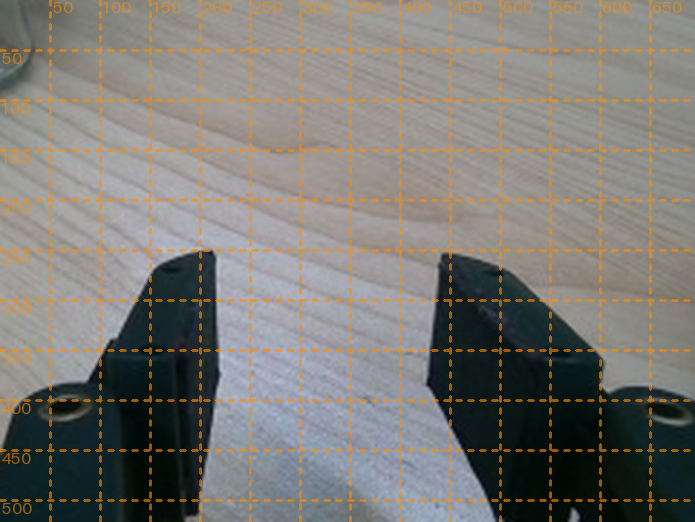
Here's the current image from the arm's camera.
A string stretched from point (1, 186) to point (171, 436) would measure 13 cm.
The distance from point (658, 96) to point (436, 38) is 8 cm.
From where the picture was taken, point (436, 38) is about 24 cm away.
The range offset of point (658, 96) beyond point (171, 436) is 16 cm.
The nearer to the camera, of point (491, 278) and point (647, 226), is point (491, 278).
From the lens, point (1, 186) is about 17 cm away.
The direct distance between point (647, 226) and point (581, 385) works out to 13 cm.
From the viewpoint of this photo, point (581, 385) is 8 cm away.
